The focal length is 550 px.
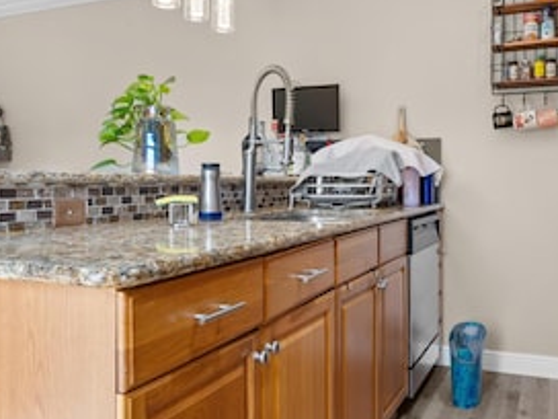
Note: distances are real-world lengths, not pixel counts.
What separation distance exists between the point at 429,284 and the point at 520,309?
0.59 m

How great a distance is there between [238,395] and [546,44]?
2465 millimetres

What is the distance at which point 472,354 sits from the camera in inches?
98.0

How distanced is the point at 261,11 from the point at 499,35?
159 centimetres

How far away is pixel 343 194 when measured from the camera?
267 centimetres

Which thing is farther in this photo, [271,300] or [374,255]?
[374,255]

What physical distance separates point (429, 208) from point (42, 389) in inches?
83.7

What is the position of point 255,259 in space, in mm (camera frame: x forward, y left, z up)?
(1249, 47, -111)

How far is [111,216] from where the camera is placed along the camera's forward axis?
1802 millimetres

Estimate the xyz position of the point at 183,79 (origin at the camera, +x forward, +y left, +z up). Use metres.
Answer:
(4.04, 0.68, 0.96)

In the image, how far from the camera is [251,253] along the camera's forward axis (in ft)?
3.90

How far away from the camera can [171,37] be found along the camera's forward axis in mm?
4087

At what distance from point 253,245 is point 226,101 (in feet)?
9.29

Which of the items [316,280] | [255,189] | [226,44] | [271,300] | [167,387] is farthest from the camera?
[226,44]

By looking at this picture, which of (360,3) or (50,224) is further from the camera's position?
(360,3)

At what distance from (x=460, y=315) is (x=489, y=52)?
1.50 metres

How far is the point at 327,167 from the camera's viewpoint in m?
2.77

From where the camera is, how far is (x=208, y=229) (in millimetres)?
1606

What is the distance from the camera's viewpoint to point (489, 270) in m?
2.99

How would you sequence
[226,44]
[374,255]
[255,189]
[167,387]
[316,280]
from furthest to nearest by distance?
1. [226,44]
2. [255,189]
3. [374,255]
4. [316,280]
5. [167,387]

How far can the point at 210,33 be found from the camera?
12.9 feet

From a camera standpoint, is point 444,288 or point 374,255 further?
point 444,288

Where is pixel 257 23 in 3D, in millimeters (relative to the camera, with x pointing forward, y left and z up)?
(3673, 131, 1258)
